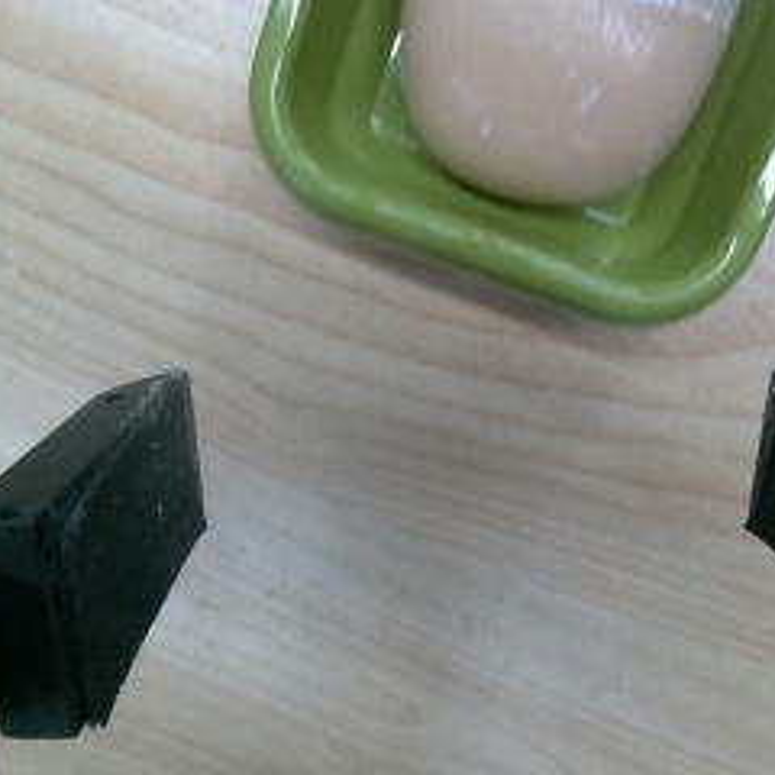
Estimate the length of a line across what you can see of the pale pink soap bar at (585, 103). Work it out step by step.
Real size ~ 5.0 cm
Opposite edges: (408, 103), (699, 103)
Size in the image = 699 - 408 = 291 px
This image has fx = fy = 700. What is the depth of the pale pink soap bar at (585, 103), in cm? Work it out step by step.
Depth = focal length * real size / size in the image = 700 * 5.0 / 291 = 12.0 cm
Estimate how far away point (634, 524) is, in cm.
17.0
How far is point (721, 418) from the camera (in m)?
0.163
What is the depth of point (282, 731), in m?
0.186
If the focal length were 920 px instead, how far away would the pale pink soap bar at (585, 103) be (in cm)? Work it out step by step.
Depth = focal length * real size / size in the image = 920 * 5.0 / 291 = 15.8 cm
